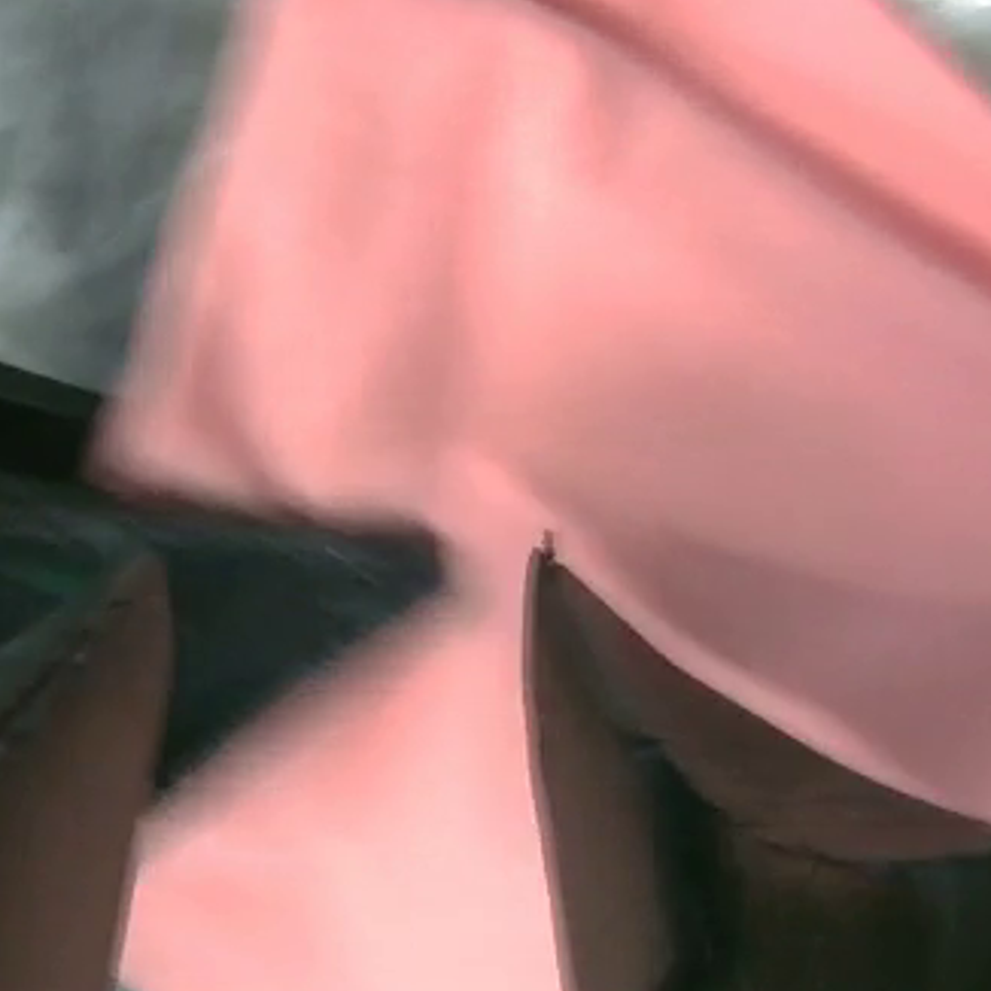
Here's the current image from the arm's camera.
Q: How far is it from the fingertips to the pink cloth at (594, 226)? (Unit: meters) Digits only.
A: 0.060
